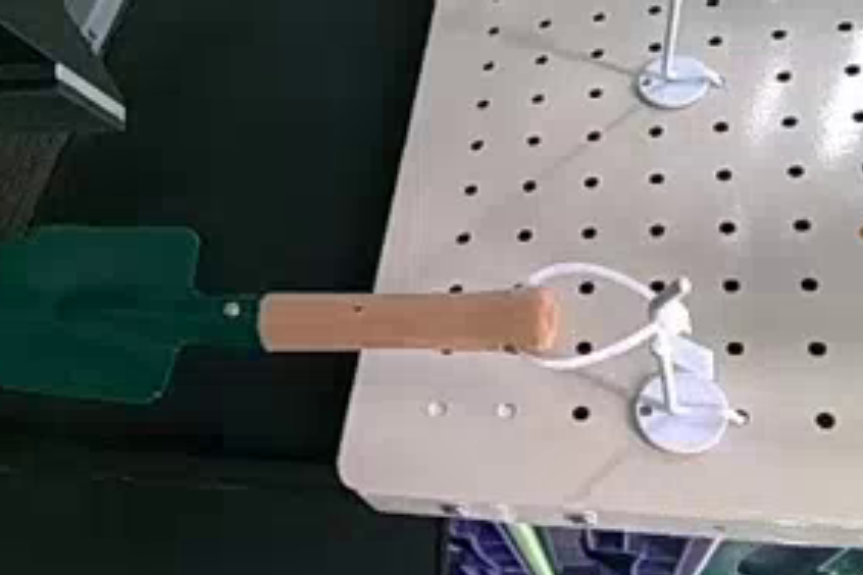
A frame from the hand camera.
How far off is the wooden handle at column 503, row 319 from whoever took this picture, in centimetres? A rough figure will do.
That's 18 cm.

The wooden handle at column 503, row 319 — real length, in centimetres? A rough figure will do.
Approximately 9 cm.

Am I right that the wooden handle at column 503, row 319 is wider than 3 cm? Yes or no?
No

